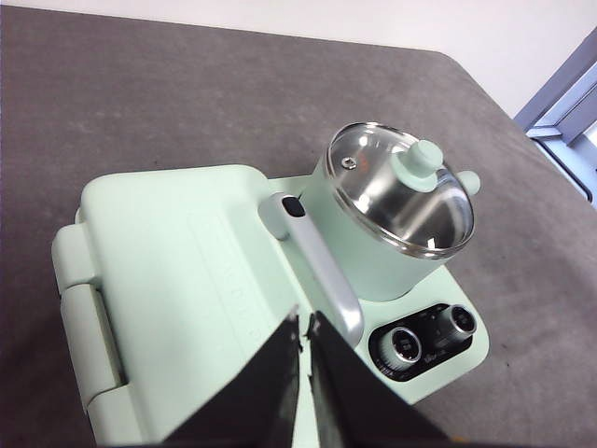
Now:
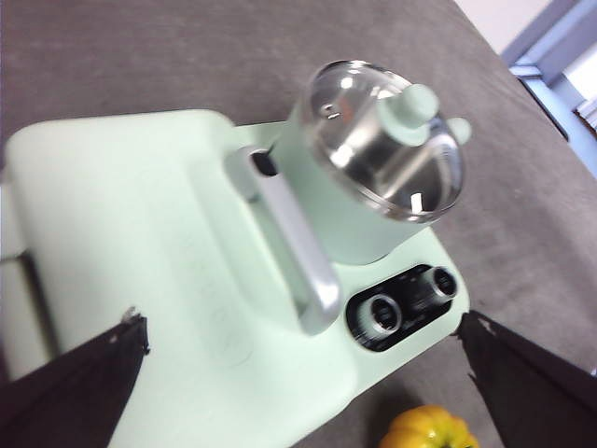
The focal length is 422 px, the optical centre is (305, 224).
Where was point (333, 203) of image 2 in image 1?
[355, 241]
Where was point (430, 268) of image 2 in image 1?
[449, 306]
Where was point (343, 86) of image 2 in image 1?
[361, 143]
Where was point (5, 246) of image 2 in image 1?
[81, 272]
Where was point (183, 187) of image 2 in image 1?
[224, 227]
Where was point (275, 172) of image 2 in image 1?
[303, 213]
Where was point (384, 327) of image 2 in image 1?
[405, 357]
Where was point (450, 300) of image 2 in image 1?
[469, 336]
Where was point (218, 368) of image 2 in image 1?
hidden
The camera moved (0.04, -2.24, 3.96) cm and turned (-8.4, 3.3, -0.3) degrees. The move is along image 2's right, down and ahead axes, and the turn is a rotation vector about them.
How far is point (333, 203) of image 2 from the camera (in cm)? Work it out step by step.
Same point in image 1: (355, 241)
Lens distortion: small
With the camera's turn undone = (355, 241) rotated by (8.4, -3.3, 0.3) degrees = (331, 179)
Parallax in y = 179 - 203 = -24 px
Pixels from centre = 179 - 224 = -45 px
Depth = (focal length * move down - pixels from centre * move ahead) / parallax = (422 * (-2.24) - (-45) * 3.96) / (-24) = (-945.28 - (-178.2)) / (-24) = -767.08 / (-24) = 32.0 cm
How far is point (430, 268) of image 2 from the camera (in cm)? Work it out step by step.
Same point in image 1: (449, 306)
Lens distortion: small
With the camera's turn undone = (449, 306) rotated by (8.4, -3.3, 0.3) degrees = (420, 243)
Parallax in y = 243 - 268 = -25 px
Pixels from centre = 243 - 224 = 19 px
Depth = (focal length * move down - pixels from centre * move ahead) / parallax = (422 * (-2.24) - 19 * 3.96) / (-25) = (-945.28 - 75.24) / (-25) = -1020.52 / (-25) = 40.8 cm
